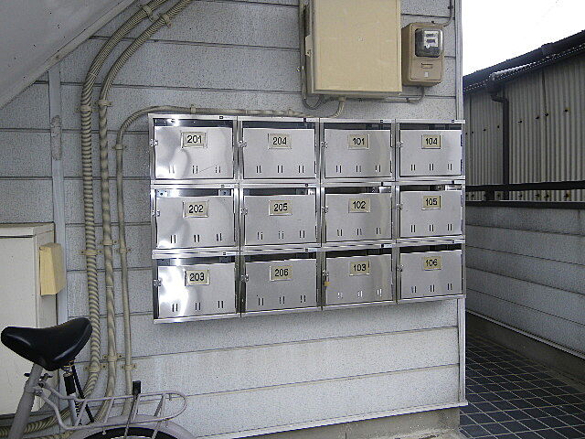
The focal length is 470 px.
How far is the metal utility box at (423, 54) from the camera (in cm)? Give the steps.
Edge pixels: (423, 22), (423, 86)
True span ≈ 28.2 cm
Span in the image = 86 − 22 = 64 px
Depth = focal length × true span ÷ span in the image = 470 × 28.2 ÷ 64 = 207.1 cm
